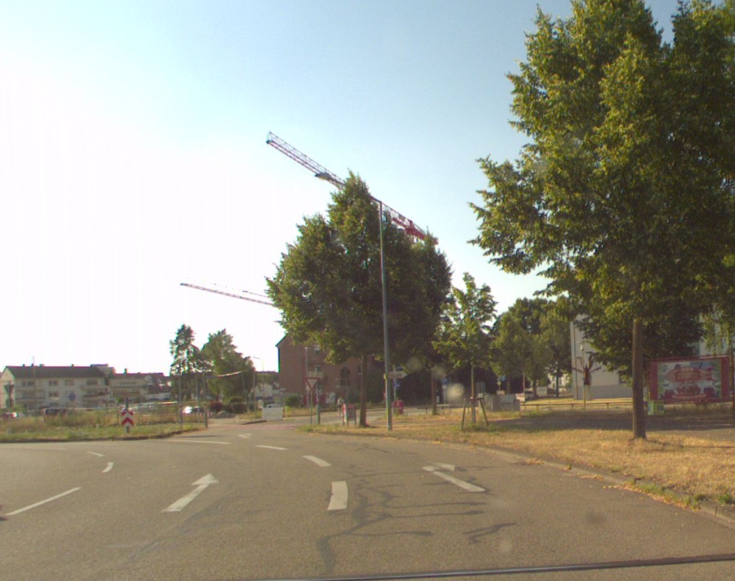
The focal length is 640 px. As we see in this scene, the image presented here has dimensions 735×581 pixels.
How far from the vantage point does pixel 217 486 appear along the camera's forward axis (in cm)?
1265

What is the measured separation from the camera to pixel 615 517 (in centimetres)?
680

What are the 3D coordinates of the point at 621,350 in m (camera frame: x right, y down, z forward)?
(10.64, 2.34, 25.62)

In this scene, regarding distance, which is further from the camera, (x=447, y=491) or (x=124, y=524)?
(x=447, y=491)

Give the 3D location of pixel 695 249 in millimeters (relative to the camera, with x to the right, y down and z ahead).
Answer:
(6428, -927, 11789)

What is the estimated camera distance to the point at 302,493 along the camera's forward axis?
10.8m

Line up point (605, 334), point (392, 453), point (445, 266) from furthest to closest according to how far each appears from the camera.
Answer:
point (445, 266)
point (605, 334)
point (392, 453)

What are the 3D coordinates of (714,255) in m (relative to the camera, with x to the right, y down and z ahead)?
(6.74, -0.82, 11.61)

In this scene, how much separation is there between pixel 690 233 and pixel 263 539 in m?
9.46

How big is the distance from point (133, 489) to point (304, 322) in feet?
59.8

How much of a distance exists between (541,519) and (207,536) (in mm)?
3837

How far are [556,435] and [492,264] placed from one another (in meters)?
7.00

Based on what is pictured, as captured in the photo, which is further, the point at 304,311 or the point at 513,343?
the point at 513,343

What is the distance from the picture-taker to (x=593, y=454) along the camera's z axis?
503 inches

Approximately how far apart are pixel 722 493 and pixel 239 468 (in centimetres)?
1158

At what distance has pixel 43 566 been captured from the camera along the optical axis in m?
6.99

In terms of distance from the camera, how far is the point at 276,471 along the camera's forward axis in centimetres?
1481

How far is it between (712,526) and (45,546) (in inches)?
285

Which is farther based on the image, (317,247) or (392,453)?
(317,247)

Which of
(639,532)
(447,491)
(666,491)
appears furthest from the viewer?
(447,491)

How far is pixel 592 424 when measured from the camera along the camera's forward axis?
24101mm

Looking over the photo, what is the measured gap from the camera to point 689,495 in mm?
7265

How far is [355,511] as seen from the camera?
28.6ft
